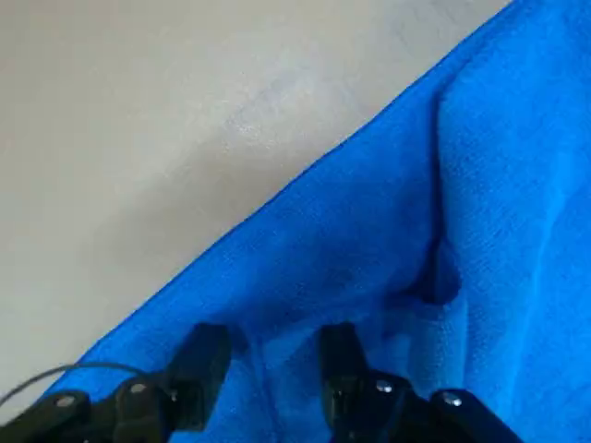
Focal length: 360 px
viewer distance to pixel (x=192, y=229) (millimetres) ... 165
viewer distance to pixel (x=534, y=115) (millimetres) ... 153
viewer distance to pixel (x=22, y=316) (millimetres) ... 167
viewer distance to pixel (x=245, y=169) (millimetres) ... 162
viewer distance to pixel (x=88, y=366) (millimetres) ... 168
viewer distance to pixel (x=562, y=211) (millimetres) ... 163
